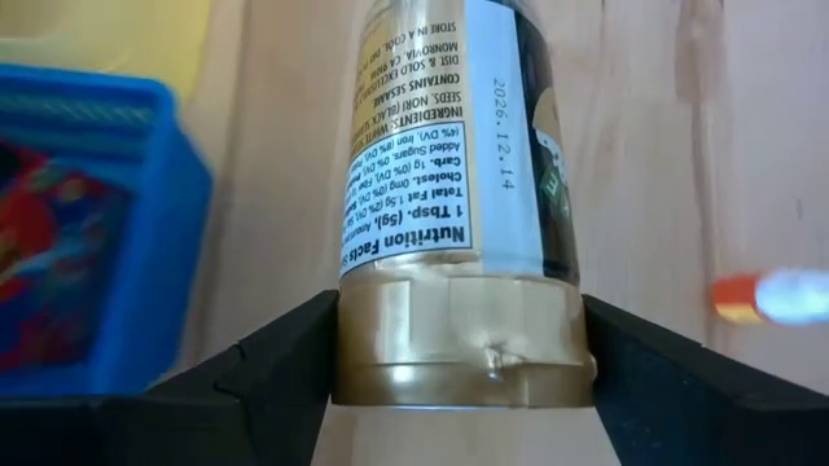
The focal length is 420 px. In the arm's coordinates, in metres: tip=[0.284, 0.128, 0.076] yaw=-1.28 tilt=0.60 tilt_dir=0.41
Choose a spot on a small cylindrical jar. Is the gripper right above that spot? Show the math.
Small cylindrical jar: pixel (456, 221)
Spot straight below the gripper: (456, 311)
Gap right in the picture ~ 0.000 m
Gap up in the picture ~ 0.016 m
Picture right, in the arm's axes = (cos(yaw), sin(yaw)) = (cos(-1.28), sin(-1.28)) = (0.287, -0.958)
Picture up, in the arm's axes = (-sin(yaw), cos(yaw)) = (0.958, 0.287)
Move = gap right * picture right + gap up * picture up = 0.000 * (0.287, -0.958) + 0.016 * (0.958, 0.287) = (0.015, 0.005) m
Target = tip + move = (0.284, 0.128) + (0.015, 0.005) = (0.299, 0.133) m
Length of the move = sqrt(0.015**2 + 0.005**2) = 0.016 m
Lined up (within 0.02 m)? 0.016 < 0.02, so yes
